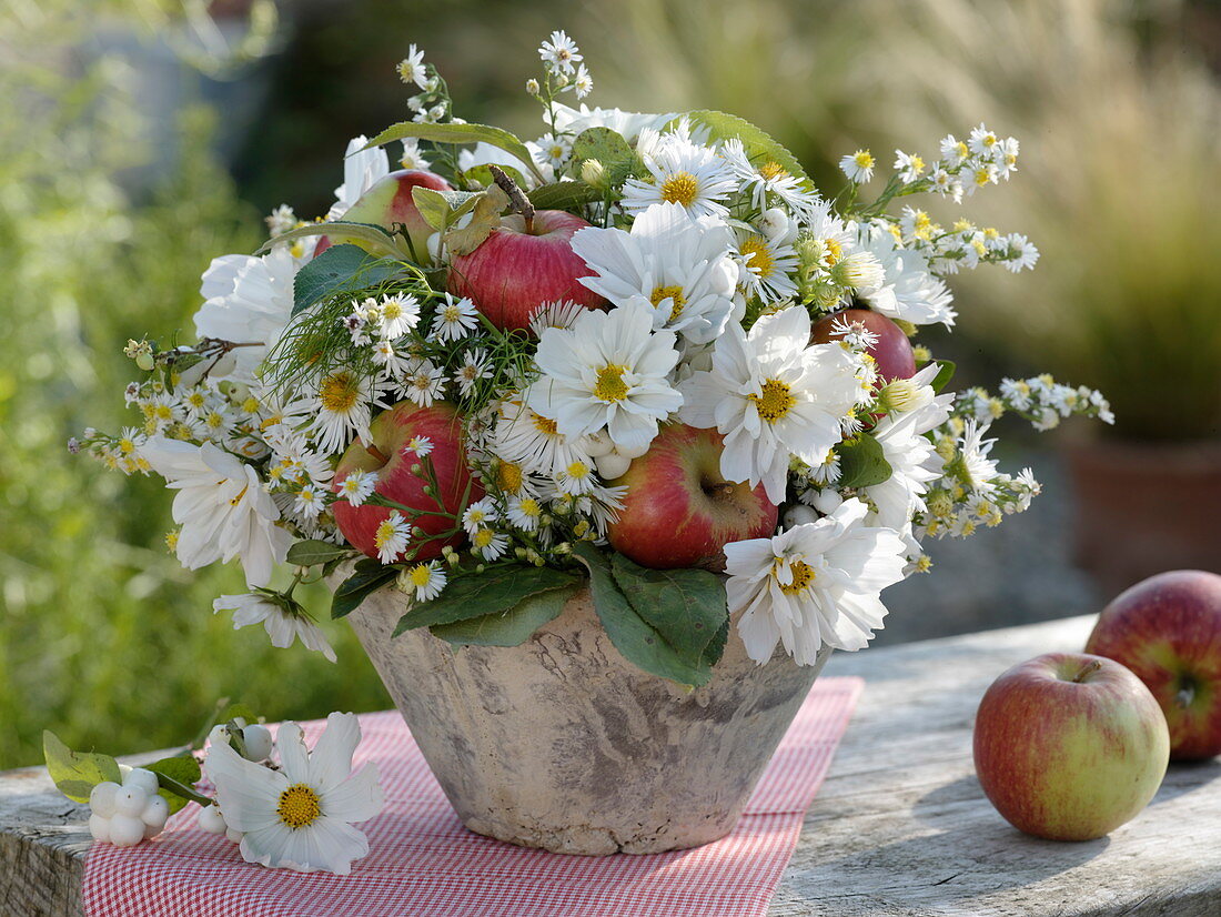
The estimated depth of the white flower bouquet at pixel (591, 383) from the camera is 65.4 cm.
Point (582, 284) is at a depth of 67.7 cm.
The photo places the red apple at pixel (1070, 746) at a depth of 75.6 cm.
